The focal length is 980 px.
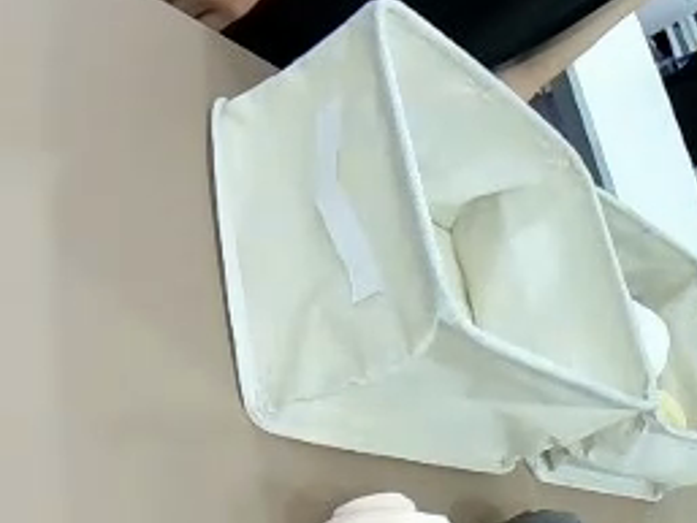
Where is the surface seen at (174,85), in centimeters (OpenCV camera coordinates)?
(-10.6, -10.7, 58.6)

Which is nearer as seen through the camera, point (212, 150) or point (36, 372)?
point (36, 372)

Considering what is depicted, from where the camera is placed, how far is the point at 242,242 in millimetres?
556

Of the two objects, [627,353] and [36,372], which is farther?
[627,353]

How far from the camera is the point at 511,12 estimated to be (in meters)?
0.752

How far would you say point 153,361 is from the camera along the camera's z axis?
0.478m

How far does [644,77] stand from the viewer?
1.745m

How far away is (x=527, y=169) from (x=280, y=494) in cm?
34.1

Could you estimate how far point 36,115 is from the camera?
0.483 meters

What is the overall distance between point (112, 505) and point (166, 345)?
0.098 meters

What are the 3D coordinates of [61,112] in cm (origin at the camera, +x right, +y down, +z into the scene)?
(-15.1, -7.9, 49.9)

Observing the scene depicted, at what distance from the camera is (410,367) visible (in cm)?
48.6

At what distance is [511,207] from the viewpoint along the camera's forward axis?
2.473 feet

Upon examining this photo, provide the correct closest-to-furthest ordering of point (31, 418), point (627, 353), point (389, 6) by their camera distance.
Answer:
1. point (31, 418)
2. point (389, 6)
3. point (627, 353)

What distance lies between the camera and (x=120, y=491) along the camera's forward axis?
426mm

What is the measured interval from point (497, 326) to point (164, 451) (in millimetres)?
344

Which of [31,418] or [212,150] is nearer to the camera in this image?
[31,418]

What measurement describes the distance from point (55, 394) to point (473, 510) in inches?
13.07

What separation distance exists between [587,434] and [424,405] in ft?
0.701

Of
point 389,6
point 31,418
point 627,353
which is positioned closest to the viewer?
point 31,418

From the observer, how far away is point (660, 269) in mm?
972

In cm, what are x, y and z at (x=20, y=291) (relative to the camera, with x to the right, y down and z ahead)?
(-14.9, 1.1, 43.0)

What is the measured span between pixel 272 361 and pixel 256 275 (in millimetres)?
51
